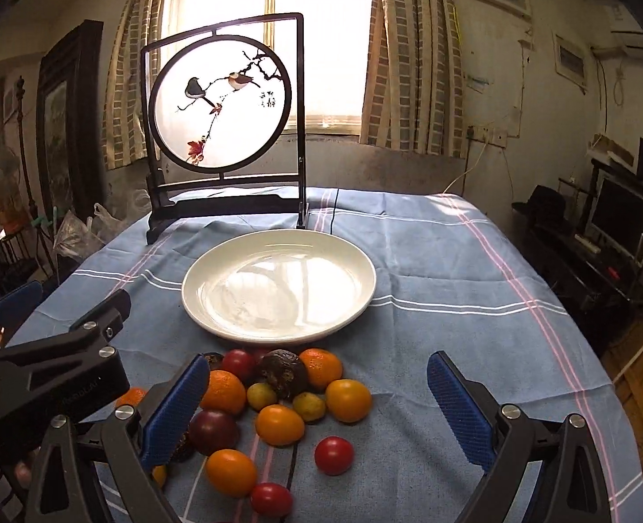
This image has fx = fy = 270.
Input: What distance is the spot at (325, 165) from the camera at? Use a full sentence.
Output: The z-distance from the camera to the spot at (325, 165) is 1183 mm.
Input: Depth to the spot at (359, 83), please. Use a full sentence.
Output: From the lens, the spot at (359, 83) is about 1016 mm away.
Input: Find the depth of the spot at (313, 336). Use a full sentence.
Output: In camera coordinates, the spot at (313, 336) has a depth of 254 mm.
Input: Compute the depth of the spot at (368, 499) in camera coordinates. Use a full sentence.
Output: The spot at (368, 499) lies at roughly 141 mm from the camera.
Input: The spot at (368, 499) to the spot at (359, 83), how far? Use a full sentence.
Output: The distance of the spot at (368, 499) from the spot at (359, 83) is about 1307 mm.
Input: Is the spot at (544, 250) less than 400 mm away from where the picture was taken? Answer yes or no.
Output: No
